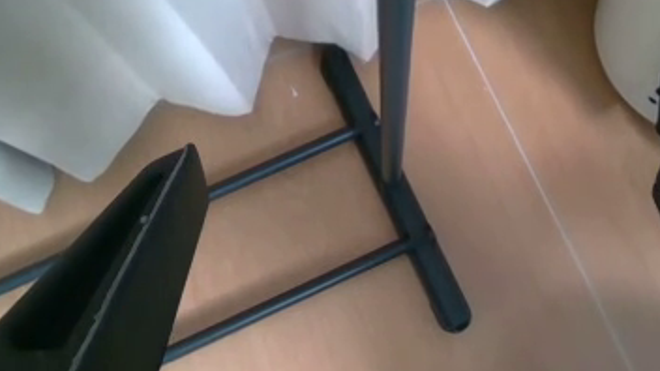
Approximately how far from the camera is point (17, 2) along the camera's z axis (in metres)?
0.553

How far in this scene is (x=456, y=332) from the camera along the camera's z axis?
0.758m

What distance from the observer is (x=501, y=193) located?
0.798m

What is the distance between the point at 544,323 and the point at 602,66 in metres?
0.362

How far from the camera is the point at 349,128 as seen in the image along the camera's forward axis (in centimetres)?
81.8

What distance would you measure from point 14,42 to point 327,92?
39.1cm

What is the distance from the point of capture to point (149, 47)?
641 millimetres

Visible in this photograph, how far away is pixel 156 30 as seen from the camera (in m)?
0.593

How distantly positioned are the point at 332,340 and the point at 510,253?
9.91 inches

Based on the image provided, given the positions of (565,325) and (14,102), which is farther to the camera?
(565,325)

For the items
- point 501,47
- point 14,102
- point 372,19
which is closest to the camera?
point 14,102

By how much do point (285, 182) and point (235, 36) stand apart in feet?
0.682

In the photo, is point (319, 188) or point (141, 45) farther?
point (319, 188)

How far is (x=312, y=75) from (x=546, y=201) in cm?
36.0

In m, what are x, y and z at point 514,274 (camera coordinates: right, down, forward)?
(0.235, 0.114, 0.770)

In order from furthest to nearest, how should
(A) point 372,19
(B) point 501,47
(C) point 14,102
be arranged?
1. (B) point 501,47
2. (A) point 372,19
3. (C) point 14,102

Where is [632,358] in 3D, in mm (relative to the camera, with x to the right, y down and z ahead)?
(375, 216, 729)

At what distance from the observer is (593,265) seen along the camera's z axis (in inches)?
30.02

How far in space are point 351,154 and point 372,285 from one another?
0.578ft

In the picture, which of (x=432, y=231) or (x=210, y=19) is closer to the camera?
(x=210, y=19)

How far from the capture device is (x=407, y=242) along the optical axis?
766mm

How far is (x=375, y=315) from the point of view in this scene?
2.535 ft

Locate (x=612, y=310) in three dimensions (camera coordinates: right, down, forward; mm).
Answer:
(355, 158, 746)
